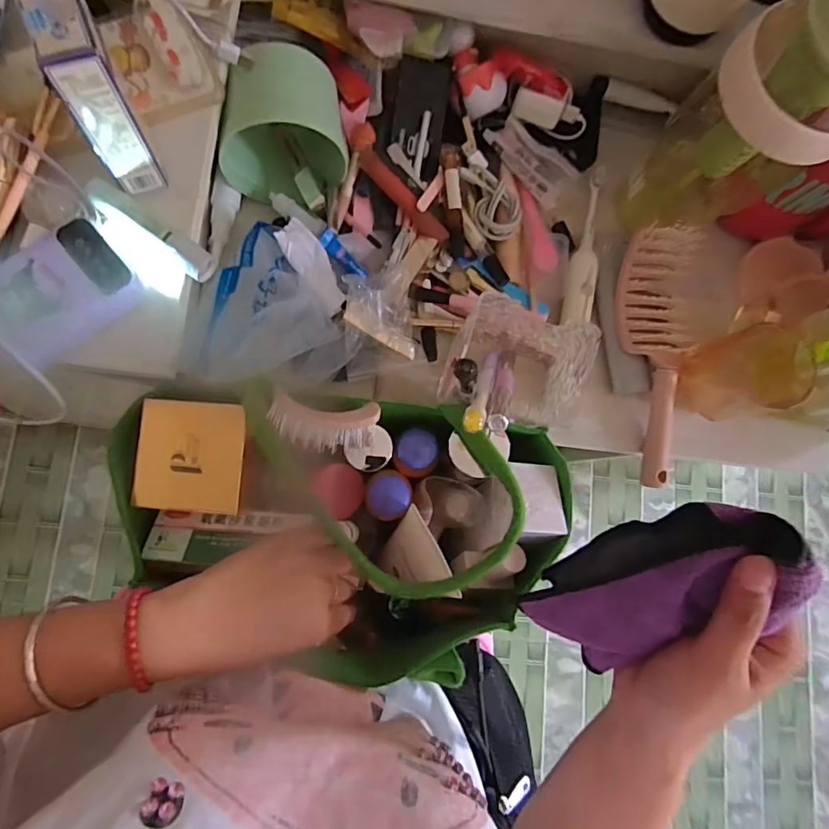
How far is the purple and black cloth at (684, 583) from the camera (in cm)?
27.2
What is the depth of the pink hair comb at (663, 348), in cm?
46.5
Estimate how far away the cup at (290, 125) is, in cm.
42.7
